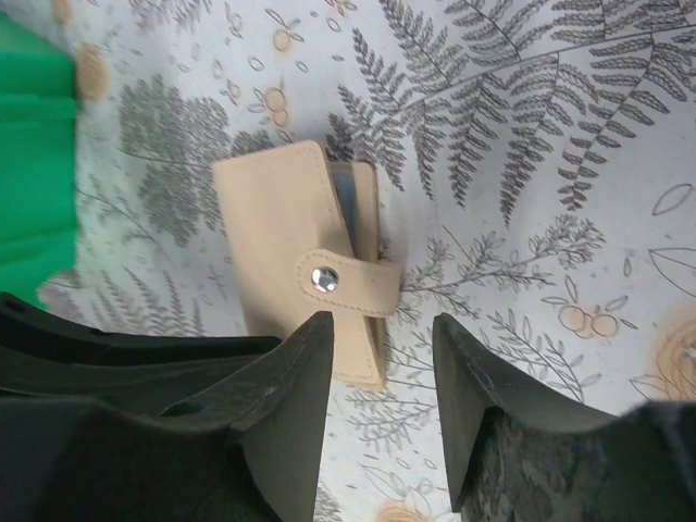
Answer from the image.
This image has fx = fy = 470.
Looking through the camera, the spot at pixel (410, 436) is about 0.215 m away.
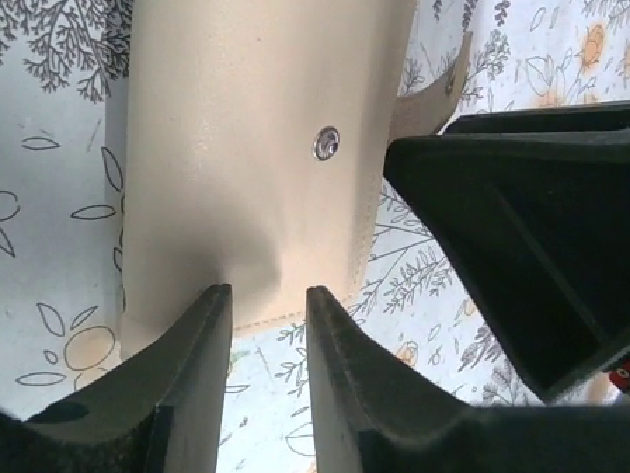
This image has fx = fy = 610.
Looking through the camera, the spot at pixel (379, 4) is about 0.146 m away.
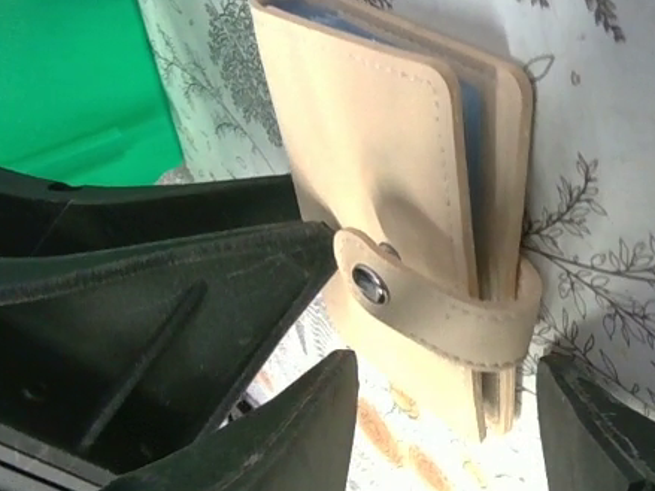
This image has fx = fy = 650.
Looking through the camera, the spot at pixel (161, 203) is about 0.199 m away.
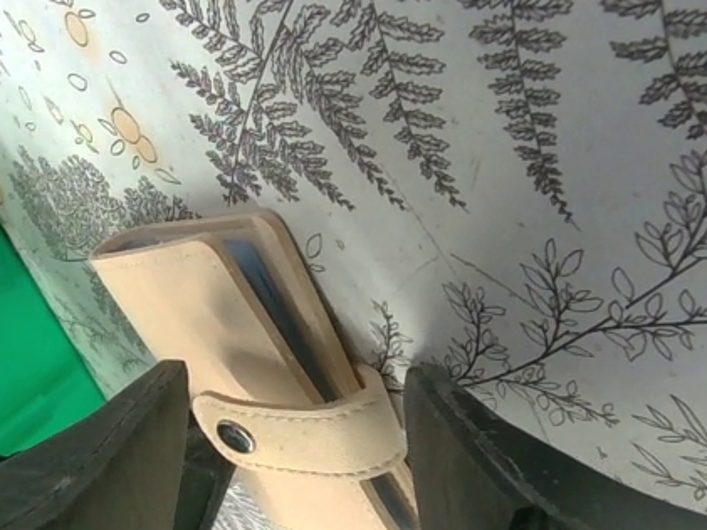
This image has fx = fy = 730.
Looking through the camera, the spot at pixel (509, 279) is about 0.117 m away.
